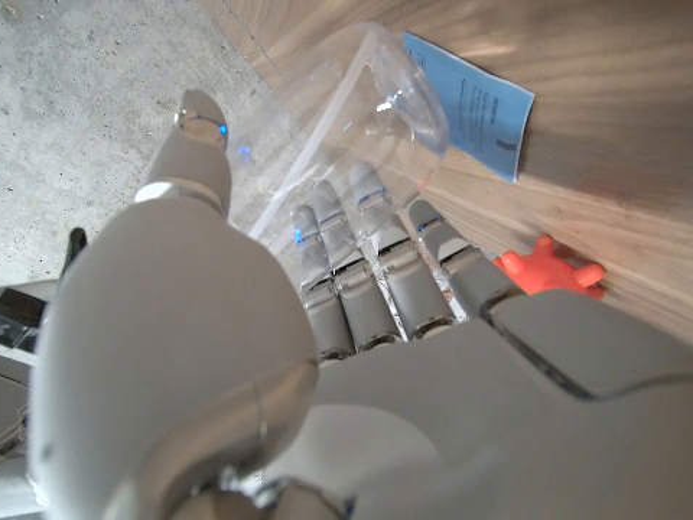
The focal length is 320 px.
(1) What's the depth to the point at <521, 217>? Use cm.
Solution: ~23.1 centimetres
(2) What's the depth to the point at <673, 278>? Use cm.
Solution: ~16.0 centimetres
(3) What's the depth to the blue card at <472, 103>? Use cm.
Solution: ~17.1 centimetres
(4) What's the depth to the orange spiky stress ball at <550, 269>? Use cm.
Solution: ~20.7 centimetres
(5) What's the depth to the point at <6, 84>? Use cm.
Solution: ~54.6 centimetres
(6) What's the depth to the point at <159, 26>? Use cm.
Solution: ~59.9 centimetres
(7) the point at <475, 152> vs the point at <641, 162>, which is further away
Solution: The point at <475, 152>
